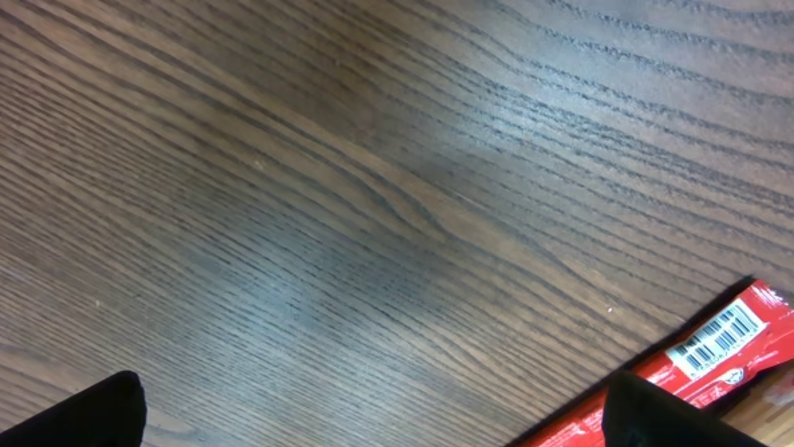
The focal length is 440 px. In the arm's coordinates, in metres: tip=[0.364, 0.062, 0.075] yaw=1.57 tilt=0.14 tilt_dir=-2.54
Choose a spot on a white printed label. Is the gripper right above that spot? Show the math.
White printed label: pixel (730, 329)
Spot straight below the gripper: (381, 257)
Offset right in the picture ≈ 0.134 m
Offset up in the picture ≈ -0.022 m
Picture right, in the arm's axes = (cos(yaw), sin(yaw)) = (cos(1.57), sin(1.57)) = (0.001, 1.000)
Picture up, in the arm's axes = (-sin(yaw), cos(yaw)) = (-1.000, 0.001)
Move = offset right × picture right + offset up × picture up = 0.134 × (0.001, 1.000) + (-0.022) × (-1.000, 0.001) = (0.022, 0.134) m
Goal = tip + move = (0.364, 0.062) + (0.022, 0.134) = (0.386, 0.196) m
Length of the move = √(0.022² + 0.134²) = 0.136 m
Lined up (within 0.02 m)? 0.136 ≥ 0.02, so no
